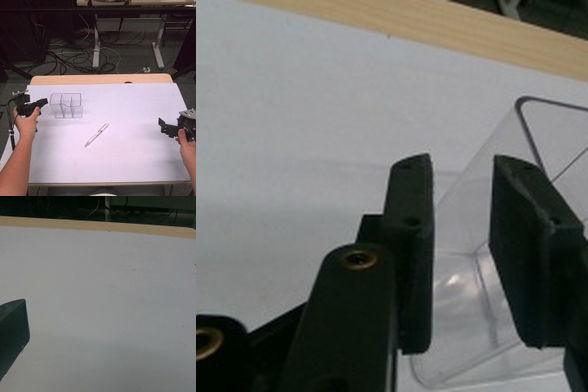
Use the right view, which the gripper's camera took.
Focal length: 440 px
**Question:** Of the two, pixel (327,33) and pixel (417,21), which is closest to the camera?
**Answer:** Pixel (327,33)

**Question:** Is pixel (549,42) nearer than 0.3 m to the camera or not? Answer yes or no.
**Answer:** No

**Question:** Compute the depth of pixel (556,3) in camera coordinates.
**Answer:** About 1.869 m

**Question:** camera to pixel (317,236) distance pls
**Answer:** About 0.198 m

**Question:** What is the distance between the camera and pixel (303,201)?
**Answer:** About 0.205 m

